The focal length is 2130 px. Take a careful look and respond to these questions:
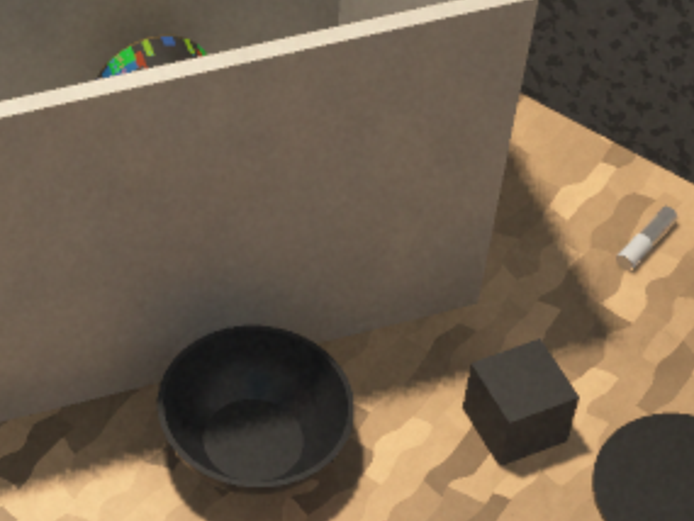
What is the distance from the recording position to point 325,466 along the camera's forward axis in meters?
1.005

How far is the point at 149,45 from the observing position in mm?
1121

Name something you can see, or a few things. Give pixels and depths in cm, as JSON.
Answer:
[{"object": "battery", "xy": [646, 239], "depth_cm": 113.8}, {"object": "bowl", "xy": [256, 410], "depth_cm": 105.8}, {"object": "coaster", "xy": [685, 490], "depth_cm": 104.8}]

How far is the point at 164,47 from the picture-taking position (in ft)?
3.676

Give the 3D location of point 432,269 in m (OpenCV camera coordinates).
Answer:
(0.042, 0.004, 1.077)

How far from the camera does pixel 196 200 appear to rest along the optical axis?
3.176ft

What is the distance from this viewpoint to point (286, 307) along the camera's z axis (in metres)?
1.058

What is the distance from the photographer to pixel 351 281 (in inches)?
41.75

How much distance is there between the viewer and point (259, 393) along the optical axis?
41.83 inches

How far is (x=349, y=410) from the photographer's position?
3.363 feet
